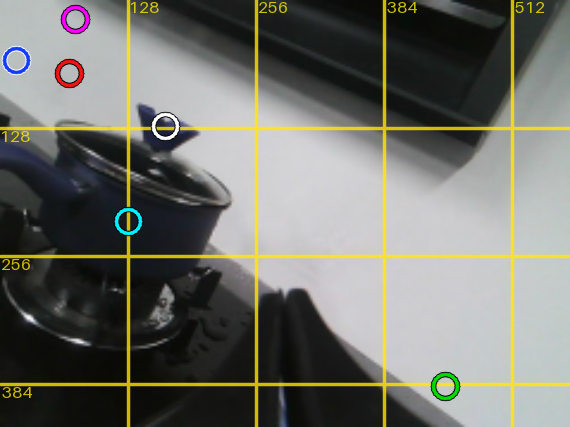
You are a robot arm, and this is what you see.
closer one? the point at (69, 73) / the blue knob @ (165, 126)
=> The blue knob @ (165, 126), by the look of it.
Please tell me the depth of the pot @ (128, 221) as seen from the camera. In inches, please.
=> I'd estimate 14.5 inches.
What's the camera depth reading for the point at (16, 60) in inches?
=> Estimated at 37.9 inches.
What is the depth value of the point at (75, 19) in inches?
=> 34.7 inches from the camera.
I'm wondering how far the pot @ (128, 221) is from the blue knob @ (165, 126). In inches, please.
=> approx 3.9 inches
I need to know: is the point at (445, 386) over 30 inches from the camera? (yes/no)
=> no
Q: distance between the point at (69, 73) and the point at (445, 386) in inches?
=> approx 34.7 inches
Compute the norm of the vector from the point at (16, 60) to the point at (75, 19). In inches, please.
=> Looks like 7.7 inches.
